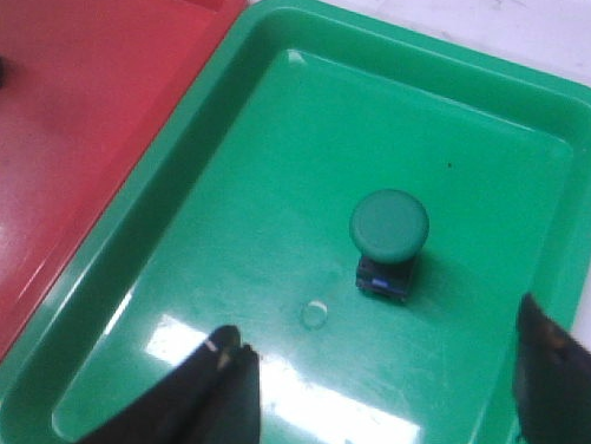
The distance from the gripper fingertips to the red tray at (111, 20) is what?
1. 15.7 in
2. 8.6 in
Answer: 1
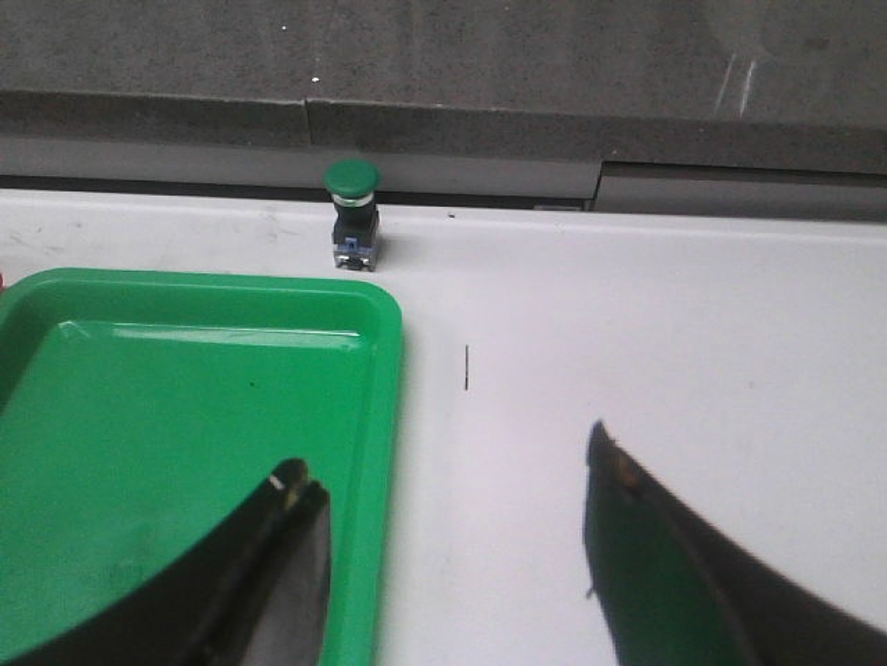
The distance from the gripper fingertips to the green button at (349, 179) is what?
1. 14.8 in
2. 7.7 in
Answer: 1
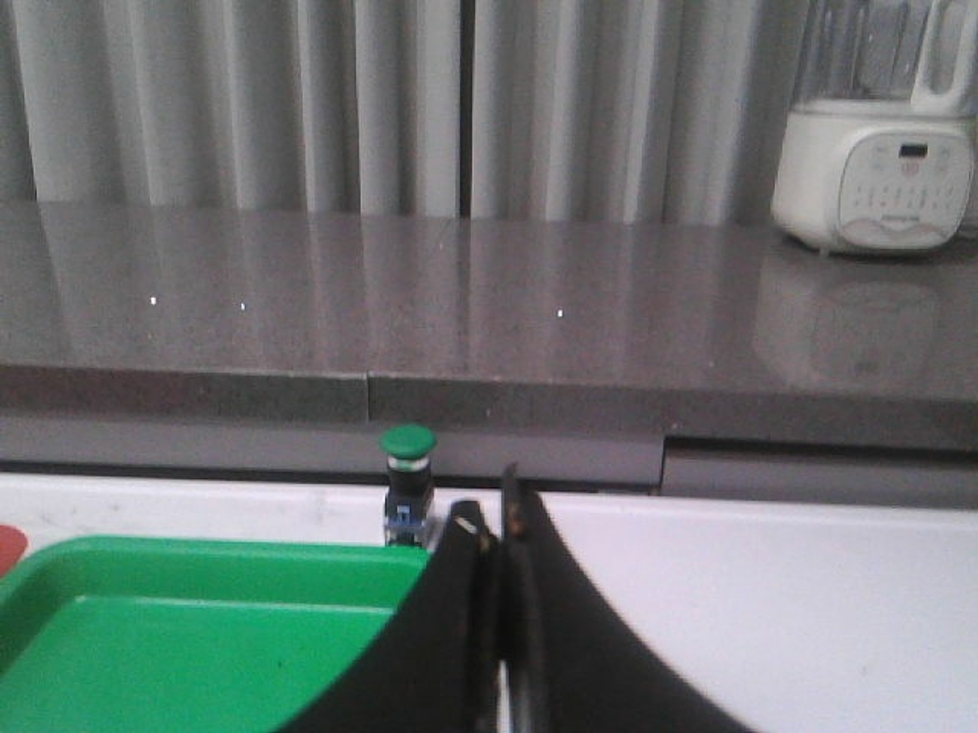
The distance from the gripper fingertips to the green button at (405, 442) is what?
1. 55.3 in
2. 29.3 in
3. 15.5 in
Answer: 3
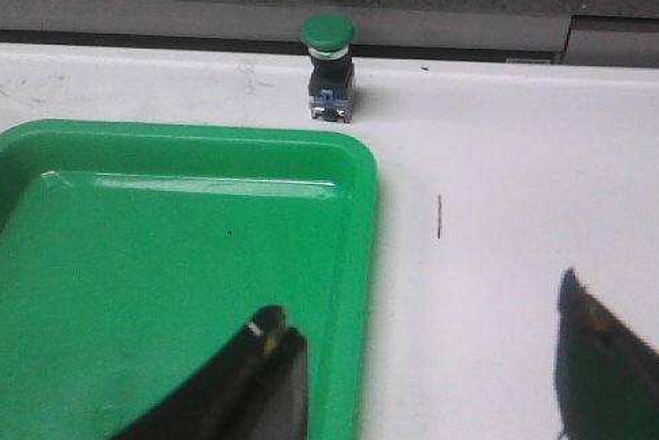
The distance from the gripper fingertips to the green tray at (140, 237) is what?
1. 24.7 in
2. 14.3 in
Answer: 2
